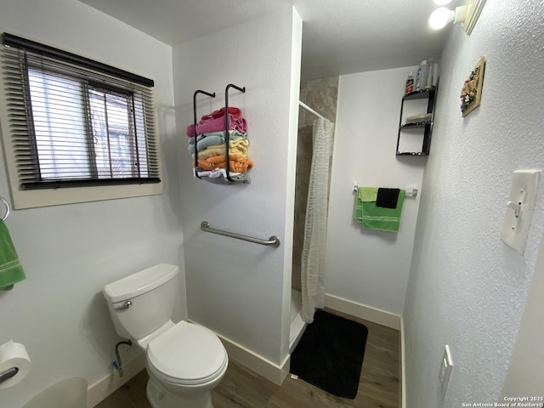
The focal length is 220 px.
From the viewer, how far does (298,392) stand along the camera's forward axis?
1.45 metres

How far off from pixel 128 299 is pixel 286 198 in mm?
1063

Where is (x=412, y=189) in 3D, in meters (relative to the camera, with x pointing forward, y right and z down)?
(1.80, 1.17, -0.12)

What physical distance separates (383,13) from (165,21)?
4.02 ft

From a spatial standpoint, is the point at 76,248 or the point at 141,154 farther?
the point at 141,154

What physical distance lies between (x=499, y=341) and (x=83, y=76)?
6.21 feet

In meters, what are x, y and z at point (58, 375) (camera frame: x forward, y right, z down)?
(1.21, -1.19, 0.95)

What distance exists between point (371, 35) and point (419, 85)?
55 cm

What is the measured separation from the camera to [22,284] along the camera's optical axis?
1.06 meters

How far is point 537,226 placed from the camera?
1.10ft

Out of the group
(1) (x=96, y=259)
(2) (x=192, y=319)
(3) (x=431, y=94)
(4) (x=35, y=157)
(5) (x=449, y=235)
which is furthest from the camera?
(2) (x=192, y=319)

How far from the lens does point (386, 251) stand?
1.96 meters

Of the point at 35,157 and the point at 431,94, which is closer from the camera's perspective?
the point at 35,157

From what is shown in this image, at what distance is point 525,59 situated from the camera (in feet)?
1.33

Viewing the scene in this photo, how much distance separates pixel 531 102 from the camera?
1.24ft

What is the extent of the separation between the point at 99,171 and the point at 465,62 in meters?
1.87

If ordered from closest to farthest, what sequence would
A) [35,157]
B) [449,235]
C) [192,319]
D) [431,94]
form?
[449,235] → [35,157] → [431,94] → [192,319]

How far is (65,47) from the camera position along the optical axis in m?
1.11

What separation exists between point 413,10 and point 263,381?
2.41m

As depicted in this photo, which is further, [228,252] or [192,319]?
[192,319]

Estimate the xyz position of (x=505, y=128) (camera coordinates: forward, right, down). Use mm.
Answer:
(470, 507, -163)

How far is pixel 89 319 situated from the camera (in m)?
1.31

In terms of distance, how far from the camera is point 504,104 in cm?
48
